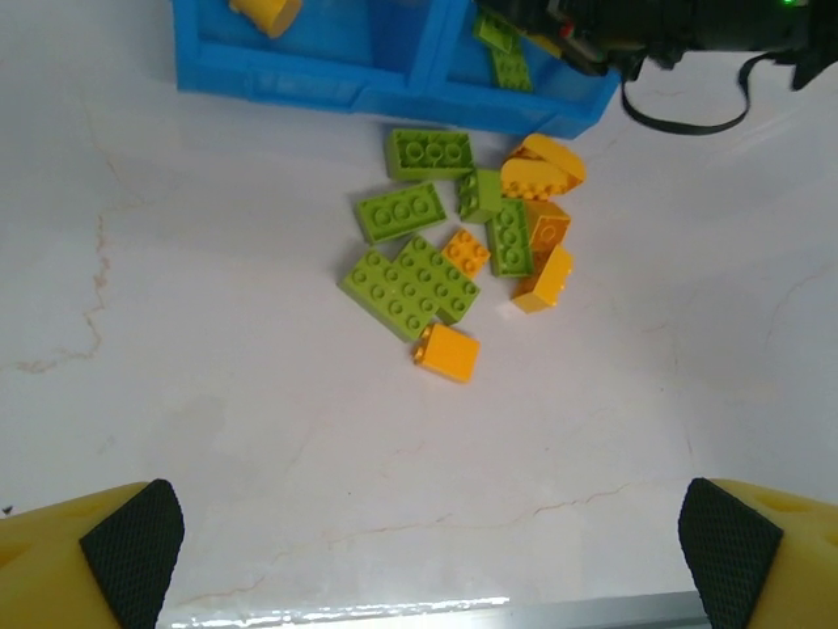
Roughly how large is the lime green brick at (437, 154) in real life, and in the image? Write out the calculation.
Physical size ≈ 6.7 cm
Edges: (386, 154), (472, 154)
Size in pixels = 472 - 386 = 86 px
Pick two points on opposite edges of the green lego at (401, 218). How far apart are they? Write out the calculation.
Physical size ≈ 3.1 cm
Edges: (393, 193), (407, 233)
Size in pixels = sqrt((407 - 393)^2 + (233 - 193)^2) = 42 px
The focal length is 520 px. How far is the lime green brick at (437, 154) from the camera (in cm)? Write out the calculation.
Depth = focal length * physical size / size in pixels = 520 * 6.7 / 86 = 40.5 cm
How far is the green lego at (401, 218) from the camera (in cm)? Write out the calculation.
Depth = focal length * physical size / size in pixels = 520 * 3.1 / 42 = 38.4 cm
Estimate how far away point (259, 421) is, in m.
0.321
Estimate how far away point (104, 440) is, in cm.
28.7
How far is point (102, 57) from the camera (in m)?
0.322
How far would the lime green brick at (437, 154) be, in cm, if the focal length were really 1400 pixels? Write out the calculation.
Depth = focal length * physical size / size in pixels = 1400 * 6.7 / 86 = 109.1 cm
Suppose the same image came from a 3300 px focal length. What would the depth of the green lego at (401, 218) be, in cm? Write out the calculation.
Depth = focal length * physical size / size in pixels = 3300 * 3.1 / 42 = 243.6 cm
